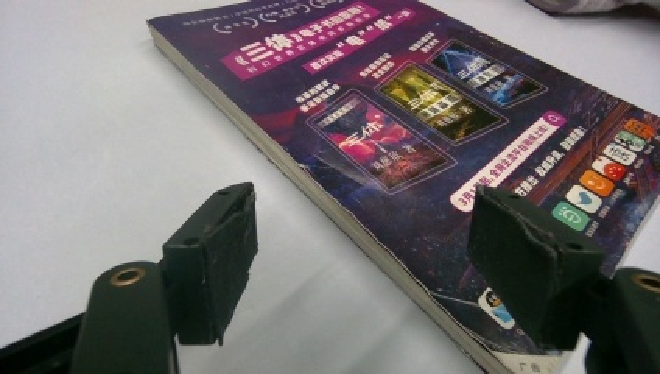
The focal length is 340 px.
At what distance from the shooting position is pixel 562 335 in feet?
0.23

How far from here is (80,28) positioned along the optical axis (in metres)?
0.22

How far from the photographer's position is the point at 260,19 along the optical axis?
225 mm

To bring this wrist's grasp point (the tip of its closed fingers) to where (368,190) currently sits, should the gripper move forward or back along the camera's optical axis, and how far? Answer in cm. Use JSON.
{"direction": "forward", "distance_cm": 3.0}

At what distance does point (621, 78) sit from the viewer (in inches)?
8.93

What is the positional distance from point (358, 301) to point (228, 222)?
66mm

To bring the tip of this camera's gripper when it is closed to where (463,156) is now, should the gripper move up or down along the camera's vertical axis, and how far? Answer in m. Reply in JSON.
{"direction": "up", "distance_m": 0.022}

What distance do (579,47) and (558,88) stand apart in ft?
0.27

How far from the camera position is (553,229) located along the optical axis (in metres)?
0.07

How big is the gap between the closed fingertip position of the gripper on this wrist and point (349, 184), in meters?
0.03

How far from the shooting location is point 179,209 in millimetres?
141

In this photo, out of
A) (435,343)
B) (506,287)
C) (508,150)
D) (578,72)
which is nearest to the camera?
(506,287)

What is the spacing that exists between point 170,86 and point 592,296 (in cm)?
20.5

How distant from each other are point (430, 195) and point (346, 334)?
0.220 ft

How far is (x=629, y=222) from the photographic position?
144 mm

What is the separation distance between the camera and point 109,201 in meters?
0.14

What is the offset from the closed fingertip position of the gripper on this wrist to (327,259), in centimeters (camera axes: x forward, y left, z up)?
(1.8, 1.1, -2.1)

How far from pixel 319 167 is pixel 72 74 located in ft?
0.53

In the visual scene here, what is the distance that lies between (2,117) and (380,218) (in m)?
0.19

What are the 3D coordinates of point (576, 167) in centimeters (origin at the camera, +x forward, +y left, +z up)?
(16.2, -11.9, 1.0)

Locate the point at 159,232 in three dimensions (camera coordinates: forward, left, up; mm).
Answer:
(134, 68, -18)

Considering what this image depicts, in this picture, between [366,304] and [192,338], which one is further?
[366,304]

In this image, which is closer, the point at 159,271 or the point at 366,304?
the point at 159,271

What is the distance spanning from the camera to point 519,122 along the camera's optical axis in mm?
180

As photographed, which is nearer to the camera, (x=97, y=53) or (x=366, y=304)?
(x=366, y=304)

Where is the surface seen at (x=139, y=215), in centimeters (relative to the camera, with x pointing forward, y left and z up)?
(13.8, 7.9, -1.2)

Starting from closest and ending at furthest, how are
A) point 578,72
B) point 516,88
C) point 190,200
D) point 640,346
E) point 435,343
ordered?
point 640,346 < point 435,343 < point 190,200 < point 516,88 < point 578,72
